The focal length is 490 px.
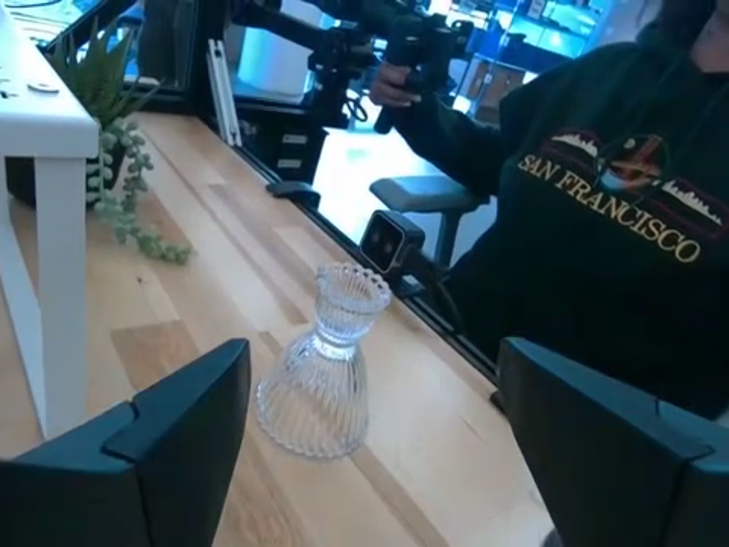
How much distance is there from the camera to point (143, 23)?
687 millimetres

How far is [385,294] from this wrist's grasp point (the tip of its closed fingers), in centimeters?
14.1

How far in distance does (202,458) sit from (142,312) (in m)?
0.277

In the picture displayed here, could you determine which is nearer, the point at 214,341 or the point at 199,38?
the point at 214,341

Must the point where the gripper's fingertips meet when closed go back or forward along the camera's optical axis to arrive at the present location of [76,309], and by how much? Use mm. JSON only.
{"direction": "forward", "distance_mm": 81}

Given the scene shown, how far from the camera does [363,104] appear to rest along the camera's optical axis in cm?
89.4

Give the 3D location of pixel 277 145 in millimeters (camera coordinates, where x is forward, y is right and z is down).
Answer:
(827, -149, -217)

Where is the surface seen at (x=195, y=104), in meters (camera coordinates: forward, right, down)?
(0.718, -0.252, -0.252)

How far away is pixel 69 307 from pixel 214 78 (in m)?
0.576

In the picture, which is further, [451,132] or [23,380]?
[451,132]

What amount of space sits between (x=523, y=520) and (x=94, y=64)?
17.65 inches

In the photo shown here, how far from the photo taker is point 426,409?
33.1 centimetres

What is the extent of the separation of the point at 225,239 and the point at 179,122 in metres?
0.329

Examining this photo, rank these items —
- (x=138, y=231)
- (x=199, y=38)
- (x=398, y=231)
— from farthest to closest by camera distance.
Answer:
1. (x=199, y=38)
2. (x=398, y=231)
3. (x=138, y=231)

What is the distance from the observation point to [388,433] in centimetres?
30.2

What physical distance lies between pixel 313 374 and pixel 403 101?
602 mm

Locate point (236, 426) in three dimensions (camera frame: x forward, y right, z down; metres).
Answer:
(0.093, -0.025, 0.029)

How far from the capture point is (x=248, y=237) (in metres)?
0.454

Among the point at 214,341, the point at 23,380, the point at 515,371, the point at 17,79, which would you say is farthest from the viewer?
the point at 214,341

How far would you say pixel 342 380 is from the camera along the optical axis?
27.2 centimetres

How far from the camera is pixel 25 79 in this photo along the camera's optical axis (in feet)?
0.563

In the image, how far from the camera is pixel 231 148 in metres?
0.649

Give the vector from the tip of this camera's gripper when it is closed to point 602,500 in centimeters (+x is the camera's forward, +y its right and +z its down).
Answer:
(-3.5, 3.2, 1.3)

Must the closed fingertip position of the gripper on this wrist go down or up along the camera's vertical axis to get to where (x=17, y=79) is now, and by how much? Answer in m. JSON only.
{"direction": "up", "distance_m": 0.091}

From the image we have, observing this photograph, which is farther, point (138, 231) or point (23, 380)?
point (138, 231)

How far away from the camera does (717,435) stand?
0.067 metres

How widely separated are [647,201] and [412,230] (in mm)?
201
